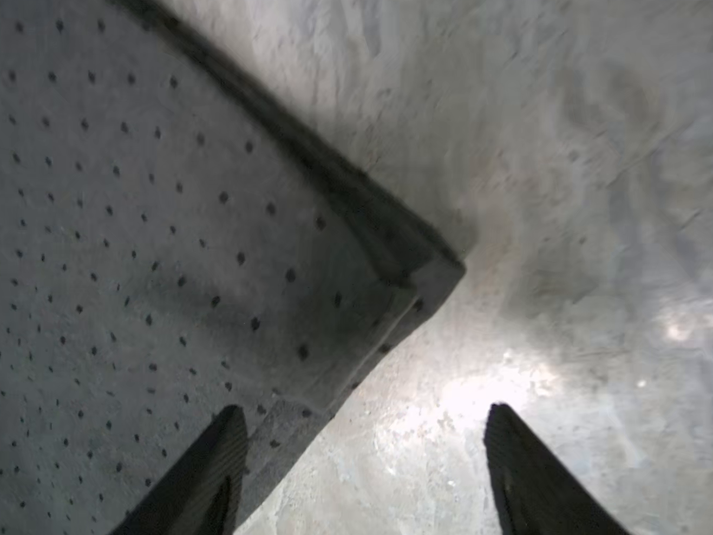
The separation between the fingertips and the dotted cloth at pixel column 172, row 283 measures 4.3 inches.
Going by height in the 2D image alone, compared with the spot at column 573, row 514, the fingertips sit higher.
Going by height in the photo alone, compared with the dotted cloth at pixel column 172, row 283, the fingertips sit lower.
